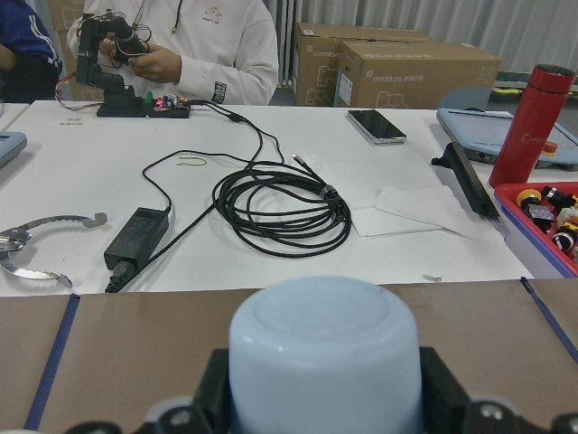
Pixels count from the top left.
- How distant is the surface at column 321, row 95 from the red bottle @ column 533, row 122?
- 2.311m
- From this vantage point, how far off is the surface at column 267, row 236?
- 0.619m
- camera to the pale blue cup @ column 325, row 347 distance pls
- 0.116m
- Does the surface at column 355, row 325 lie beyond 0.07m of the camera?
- Yes
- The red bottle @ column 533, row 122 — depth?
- 0.698m
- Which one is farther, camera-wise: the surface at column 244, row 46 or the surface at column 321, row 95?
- The surface at column 321, row 95
